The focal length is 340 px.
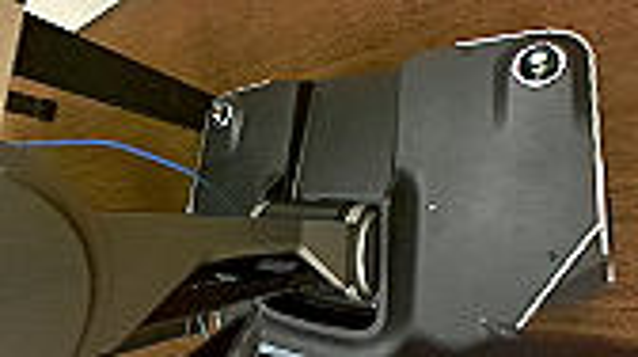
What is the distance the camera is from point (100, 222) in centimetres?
17.3

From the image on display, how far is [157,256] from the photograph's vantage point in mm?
203

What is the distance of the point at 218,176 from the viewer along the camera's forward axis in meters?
0.665

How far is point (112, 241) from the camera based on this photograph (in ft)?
0.589

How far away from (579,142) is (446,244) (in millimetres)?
187

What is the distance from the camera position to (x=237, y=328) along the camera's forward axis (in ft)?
0.363

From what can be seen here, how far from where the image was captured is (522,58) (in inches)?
16.66

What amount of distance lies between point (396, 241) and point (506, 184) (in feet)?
0.487

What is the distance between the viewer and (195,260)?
0.228 m

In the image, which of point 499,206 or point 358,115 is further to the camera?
point 358,115

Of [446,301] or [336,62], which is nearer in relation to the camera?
[446,301]

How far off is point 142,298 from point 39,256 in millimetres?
61

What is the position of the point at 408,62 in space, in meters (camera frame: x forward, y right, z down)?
(0.509, 0.133, -0.172)

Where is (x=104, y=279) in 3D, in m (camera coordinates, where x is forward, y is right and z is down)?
(0.171, -0.107, 0.051)

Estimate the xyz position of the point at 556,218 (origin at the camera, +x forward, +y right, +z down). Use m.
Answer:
(0.380, 0.263, 0.045)

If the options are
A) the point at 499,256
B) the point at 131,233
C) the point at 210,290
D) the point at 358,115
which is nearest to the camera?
the point at 131,233

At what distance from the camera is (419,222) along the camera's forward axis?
17.45 inches

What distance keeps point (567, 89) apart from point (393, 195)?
9.31 inches

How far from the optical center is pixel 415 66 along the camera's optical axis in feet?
1.652

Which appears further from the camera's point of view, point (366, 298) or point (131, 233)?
point (366, 298)

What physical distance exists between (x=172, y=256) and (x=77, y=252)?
6.1 centimetres

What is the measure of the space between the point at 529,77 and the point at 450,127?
106 millimetres

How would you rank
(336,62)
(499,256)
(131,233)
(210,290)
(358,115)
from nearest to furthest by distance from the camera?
(131,233) → (210,290) → (499,256) → (358,115) → (336,62)
